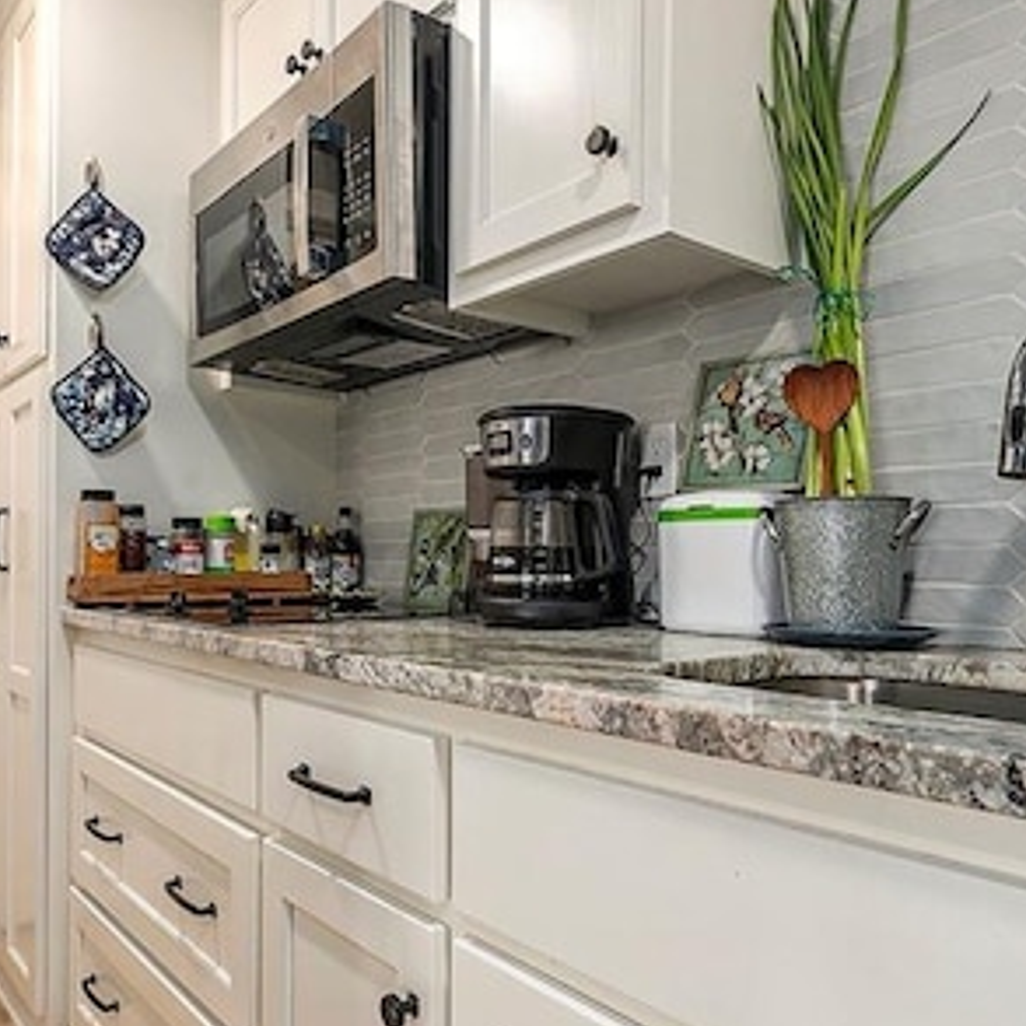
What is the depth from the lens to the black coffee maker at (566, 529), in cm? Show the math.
Edges: (556, 403), (556, 627)
True size across the line of sight ≈ 31.4 cm
Size in pixels = 627 - 403 = 224 px
Focal length ≈ 940 px
Distance from the camera = focal length × true size / size in pixels = 940 × 31.4 / 224 = 131.8 cm
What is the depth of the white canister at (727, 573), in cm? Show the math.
Edges: (719, 489), (719, 636)
True size across the line of sight ≈ 18.7 cm
Size in pixels = 636 - 489 = 147 px
Distance from the camera = focal length × true size / size in pixels = 940 × 18.7 / 147 = 119.6 cm
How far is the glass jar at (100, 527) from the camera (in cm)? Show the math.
Edges: (97, 488), (96, 576)
True size across the line of sight ≈ 17.7 cm
Size in pixels = √((97 - 96)² + (576 - 488)²) = 88 px
Distance from the camera = focal length × true size / size in pixels = 940 × 17.7 / 88 = 189.1 cm
